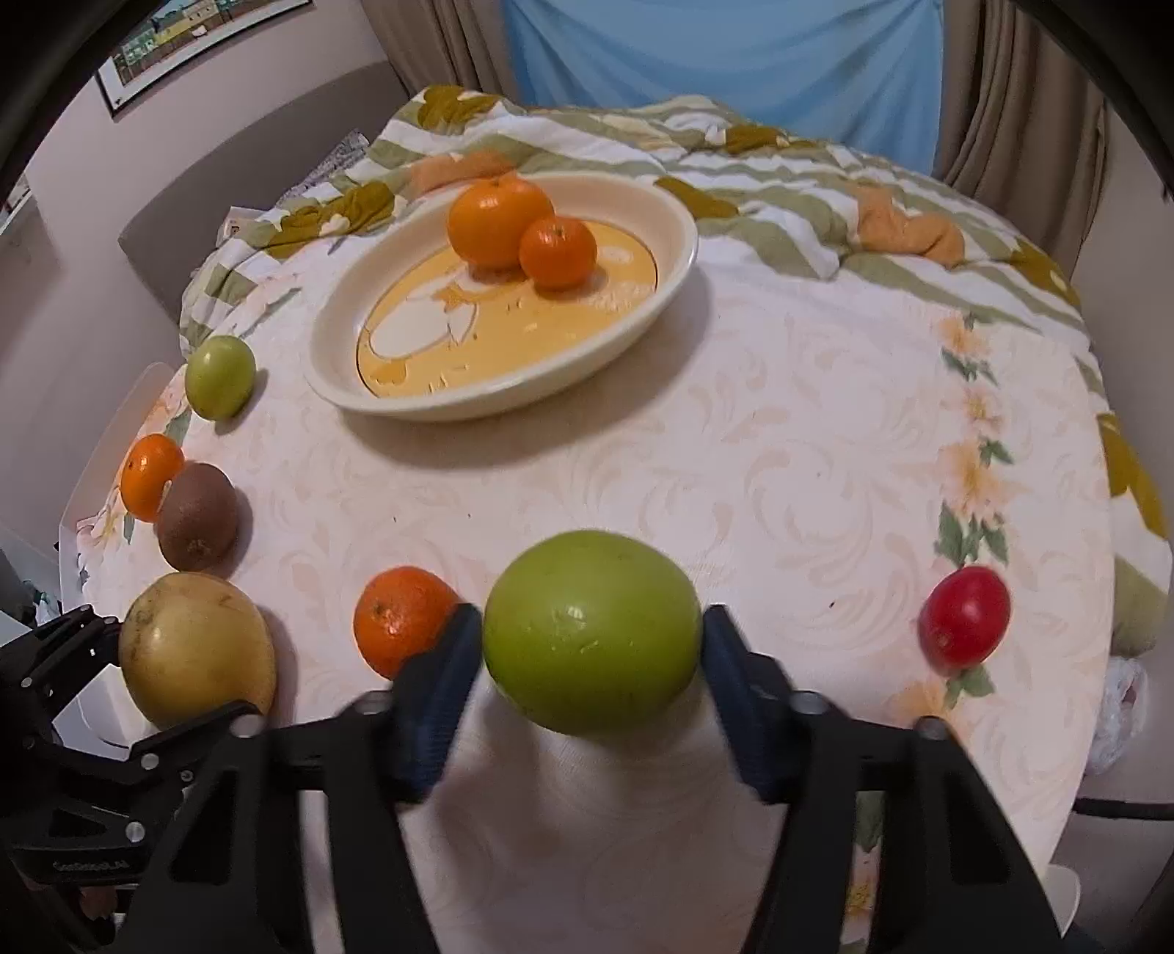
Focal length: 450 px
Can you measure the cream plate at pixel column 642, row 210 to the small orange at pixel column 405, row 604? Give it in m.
roughly 0.222 m
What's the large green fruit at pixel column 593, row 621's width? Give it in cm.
roughly 4.9 cm
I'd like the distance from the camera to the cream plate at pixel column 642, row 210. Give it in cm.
roughly 20.6 cm
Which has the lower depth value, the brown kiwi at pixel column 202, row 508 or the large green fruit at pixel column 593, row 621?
the large green fruit
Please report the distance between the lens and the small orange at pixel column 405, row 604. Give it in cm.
roughly 11.7 cm
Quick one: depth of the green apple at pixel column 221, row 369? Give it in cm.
roughly 20.0 cm
